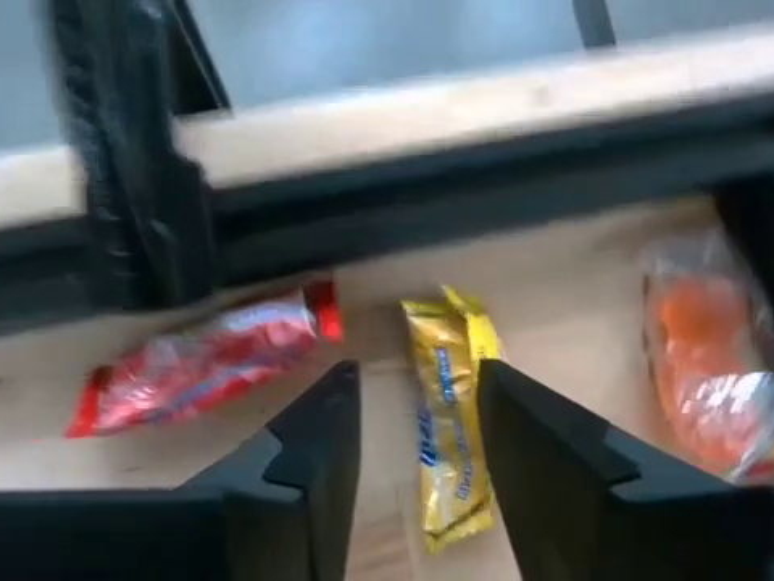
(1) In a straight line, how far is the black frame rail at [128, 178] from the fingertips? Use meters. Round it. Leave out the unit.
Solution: 0.07
